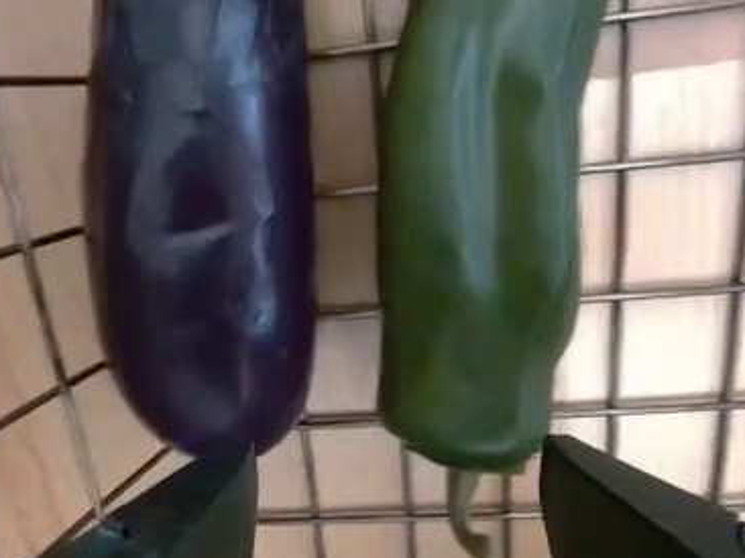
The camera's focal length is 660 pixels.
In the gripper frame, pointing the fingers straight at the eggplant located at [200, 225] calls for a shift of 3.4 cm left and 3.9 cm up.
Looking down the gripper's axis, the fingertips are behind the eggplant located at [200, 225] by 1.9 cm.
